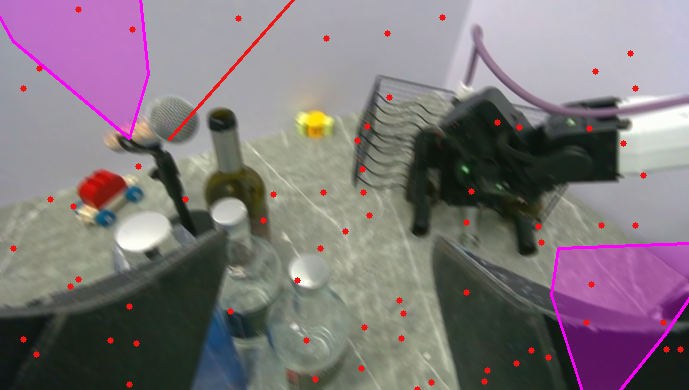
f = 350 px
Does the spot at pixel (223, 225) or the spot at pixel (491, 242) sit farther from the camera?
The spot at pixel (491, 242)
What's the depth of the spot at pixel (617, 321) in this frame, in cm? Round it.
6 cm
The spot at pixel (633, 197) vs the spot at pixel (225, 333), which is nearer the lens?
The spot at pixel (225, 333)
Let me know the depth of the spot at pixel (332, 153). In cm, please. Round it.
79 cm
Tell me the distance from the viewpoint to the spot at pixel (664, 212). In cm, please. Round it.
66 cm
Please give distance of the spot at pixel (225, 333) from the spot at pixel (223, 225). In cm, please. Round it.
10 cm
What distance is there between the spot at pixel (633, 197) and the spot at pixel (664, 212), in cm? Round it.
5 cm
